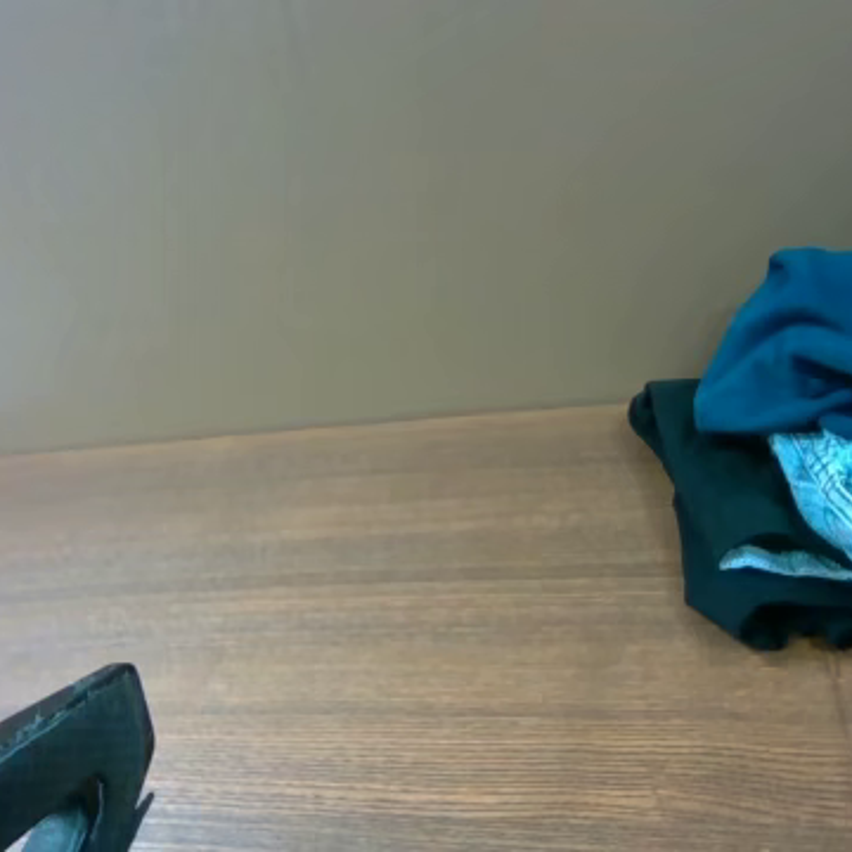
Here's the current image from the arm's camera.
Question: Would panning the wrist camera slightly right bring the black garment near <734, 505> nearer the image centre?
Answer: Yes.

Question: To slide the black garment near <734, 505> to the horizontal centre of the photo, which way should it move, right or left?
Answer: Left.

